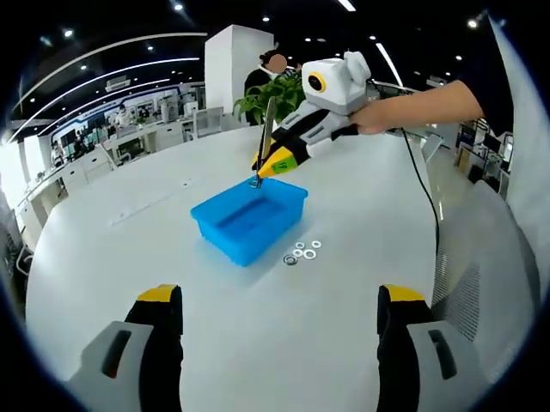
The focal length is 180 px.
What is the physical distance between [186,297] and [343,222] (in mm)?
286

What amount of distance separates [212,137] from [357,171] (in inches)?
33.46

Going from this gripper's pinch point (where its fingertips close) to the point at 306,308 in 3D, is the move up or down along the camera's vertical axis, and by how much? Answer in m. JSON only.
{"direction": "down", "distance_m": 0.061}

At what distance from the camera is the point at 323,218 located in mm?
332

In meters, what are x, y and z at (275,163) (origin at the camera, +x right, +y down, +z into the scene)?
(-0.003, -0.051, 0.210)

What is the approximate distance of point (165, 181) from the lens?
1.569ft

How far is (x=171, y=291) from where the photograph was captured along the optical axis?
0.08 m

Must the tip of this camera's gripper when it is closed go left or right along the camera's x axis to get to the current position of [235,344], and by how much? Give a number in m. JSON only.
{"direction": "left", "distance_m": 0.048}

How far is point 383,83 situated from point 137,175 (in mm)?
6095

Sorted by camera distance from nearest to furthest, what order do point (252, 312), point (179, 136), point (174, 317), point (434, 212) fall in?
1. point (174, 317)
2. point (252, 312)
3. point (434, 212)
4. point (179, 136)

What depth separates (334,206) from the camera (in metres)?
0.37

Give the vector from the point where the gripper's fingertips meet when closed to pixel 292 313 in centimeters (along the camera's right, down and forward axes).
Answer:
(1.3, 6.4, 6.6)

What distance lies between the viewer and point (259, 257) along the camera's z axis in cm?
25.4

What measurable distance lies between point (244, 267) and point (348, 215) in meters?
0.22

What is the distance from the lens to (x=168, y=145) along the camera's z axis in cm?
214.4

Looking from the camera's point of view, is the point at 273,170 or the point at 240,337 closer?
the point at 240,337

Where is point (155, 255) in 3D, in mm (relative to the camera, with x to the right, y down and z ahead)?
(-203, 81, 243)

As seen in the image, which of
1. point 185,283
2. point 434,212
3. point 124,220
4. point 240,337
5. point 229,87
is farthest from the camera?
point 229,87

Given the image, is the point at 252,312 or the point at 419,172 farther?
the point at 419,172

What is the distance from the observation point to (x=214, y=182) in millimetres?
461

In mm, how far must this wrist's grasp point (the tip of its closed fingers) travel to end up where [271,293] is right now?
103

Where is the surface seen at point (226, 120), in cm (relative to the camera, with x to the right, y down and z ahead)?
(-88.6, -147.4, 276.1)

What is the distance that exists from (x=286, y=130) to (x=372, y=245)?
0.23 m

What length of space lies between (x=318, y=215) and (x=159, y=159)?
0.77m

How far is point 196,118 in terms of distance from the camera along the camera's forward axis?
2.09m

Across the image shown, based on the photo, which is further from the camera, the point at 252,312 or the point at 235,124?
the point at 235,124

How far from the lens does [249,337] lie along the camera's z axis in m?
0.16
